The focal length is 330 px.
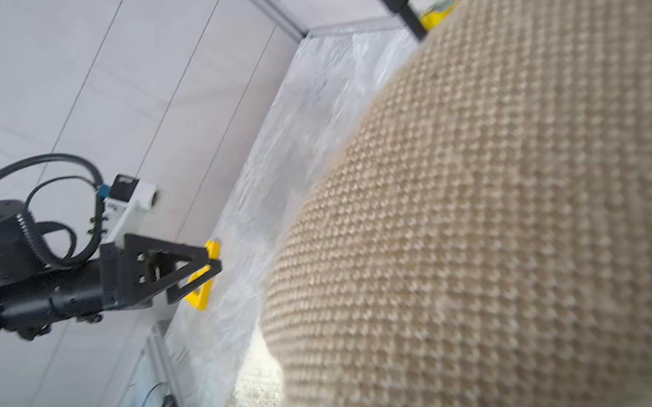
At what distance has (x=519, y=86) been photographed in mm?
63

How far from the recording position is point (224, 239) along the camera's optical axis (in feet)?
2.47

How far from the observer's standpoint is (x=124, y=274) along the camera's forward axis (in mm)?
369

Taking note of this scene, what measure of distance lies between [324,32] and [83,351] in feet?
2.77

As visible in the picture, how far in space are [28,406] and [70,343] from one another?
0.444 ft

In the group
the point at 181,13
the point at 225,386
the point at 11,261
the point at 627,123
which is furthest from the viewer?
the point at 181,13

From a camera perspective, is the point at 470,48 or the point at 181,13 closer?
the point at 470,48

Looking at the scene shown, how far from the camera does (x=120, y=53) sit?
0.69 m

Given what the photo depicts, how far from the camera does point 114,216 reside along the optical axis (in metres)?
0.43

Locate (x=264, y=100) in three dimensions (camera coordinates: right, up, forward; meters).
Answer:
(-0.150, 0.242, 0.851)

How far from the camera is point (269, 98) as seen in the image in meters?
0.86

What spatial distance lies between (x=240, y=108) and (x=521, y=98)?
0.83 metres

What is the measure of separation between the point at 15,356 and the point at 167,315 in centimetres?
26.6

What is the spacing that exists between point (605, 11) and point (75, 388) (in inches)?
41.71

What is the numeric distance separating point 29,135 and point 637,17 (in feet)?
2.79

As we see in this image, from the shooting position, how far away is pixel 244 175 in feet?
2.60

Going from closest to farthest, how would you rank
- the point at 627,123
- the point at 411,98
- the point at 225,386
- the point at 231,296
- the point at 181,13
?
the point at 627,123 → the point at 411,98 → the point at 225,386 → the point at 231,296 → the point at 181,13

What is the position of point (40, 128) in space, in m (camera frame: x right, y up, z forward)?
(-0.514, 0.130, 0.667)

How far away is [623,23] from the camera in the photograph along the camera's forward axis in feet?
0.18

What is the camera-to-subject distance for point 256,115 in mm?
849

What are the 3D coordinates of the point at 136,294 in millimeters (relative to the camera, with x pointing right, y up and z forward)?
(-194, -88, 370)

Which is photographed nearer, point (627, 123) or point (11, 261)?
point (627, 123)

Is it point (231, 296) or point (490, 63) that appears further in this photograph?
point (231, 296)
